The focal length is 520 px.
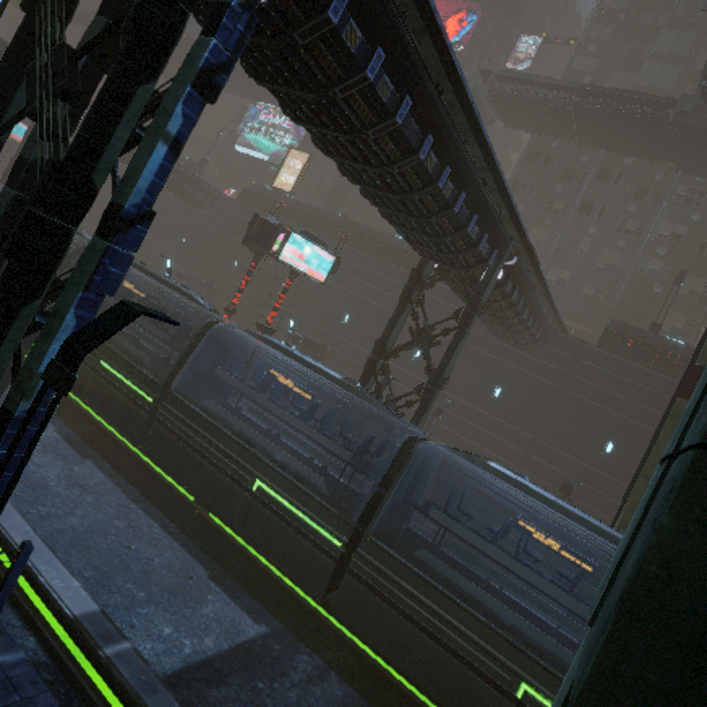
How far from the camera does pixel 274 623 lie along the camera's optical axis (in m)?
13.8

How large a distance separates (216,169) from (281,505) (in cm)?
5639

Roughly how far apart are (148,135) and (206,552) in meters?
12.3

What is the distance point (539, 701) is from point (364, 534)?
202 inches

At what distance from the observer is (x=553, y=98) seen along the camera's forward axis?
108ft

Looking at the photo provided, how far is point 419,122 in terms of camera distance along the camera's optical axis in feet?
37.0

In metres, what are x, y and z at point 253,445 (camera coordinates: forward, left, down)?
(16.60, 3.06, 2.84)

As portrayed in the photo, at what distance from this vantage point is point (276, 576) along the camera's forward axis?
15.6 metres

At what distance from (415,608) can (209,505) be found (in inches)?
277

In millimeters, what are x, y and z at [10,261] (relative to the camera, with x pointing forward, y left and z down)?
(6275, 3949, -1077)

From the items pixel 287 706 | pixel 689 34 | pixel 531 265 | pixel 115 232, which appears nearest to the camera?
pixel 115 232

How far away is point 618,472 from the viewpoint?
26446mm

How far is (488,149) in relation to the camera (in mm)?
12625

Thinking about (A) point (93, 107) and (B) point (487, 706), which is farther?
(B) point (487, 706)

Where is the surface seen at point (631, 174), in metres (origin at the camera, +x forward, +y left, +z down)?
(38.56, -21.73, -13.99)

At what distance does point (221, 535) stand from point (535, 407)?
19213 mm

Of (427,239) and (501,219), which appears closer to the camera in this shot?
(427,239)

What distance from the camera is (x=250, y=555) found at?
52.9 ft

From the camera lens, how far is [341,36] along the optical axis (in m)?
8.43

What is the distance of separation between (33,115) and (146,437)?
13.0 m

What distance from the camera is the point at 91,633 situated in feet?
31.7

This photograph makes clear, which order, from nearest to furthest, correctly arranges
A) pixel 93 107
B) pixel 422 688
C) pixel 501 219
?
1. pixel 93 107
2. pixel 422 688
3. pixel 501 219

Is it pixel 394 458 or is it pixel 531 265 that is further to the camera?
pixel 531 265
